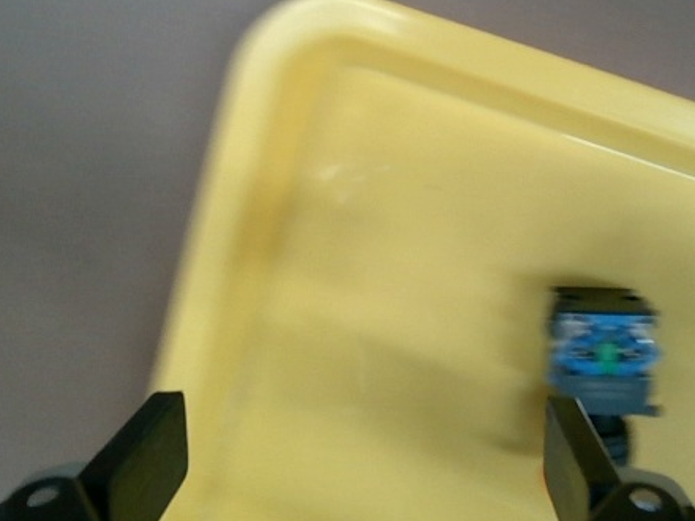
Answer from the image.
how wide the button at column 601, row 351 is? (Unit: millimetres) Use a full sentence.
The estimated width of the button at column 601, row 351 is 38 millimetres.
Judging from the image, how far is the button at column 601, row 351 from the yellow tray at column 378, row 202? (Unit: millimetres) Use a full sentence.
Taking depth into account, the button at column 601, row 351 and the yellow tray at column 378, row 202 are 99 millimetres apart.
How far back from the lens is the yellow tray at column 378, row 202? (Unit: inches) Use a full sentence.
The estimated depth of the yellow tray at column 378, row 202 from the camera is 9.5 inches.
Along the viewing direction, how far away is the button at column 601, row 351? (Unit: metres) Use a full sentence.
From where the picture was taken, the button at column 601, row 351 is about 0.219 metres away.
